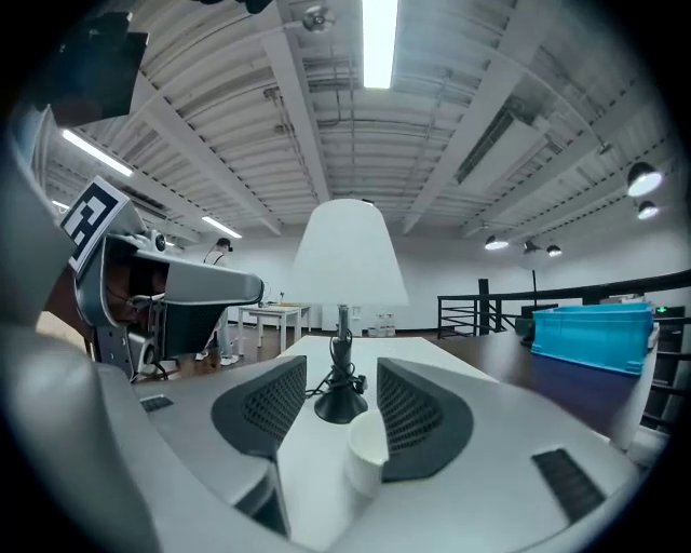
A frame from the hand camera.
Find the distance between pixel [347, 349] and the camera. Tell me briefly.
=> That's 0.25 meters.
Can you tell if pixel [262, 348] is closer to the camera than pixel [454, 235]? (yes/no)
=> Yes
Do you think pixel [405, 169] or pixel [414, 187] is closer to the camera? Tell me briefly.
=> Looks like pixel [405, 169].
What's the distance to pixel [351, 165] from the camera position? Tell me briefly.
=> Maybe 2.13 meters.
